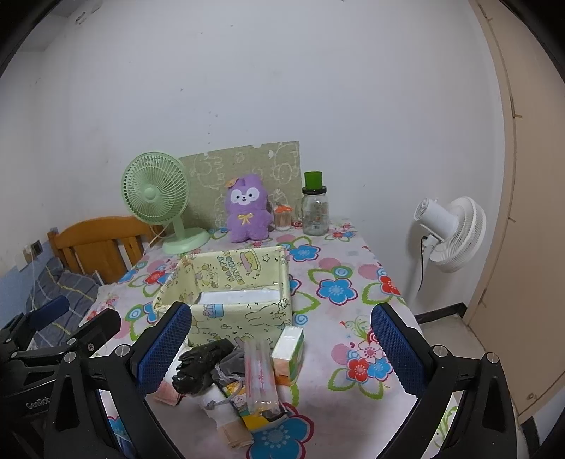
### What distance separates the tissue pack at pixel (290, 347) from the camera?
8.9 in

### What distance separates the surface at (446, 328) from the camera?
39.3 in

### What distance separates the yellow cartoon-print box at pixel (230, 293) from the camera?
16.4 in

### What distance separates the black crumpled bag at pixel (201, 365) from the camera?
8.6 in

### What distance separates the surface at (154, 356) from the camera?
2.6 in

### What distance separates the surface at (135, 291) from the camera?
17.9 in

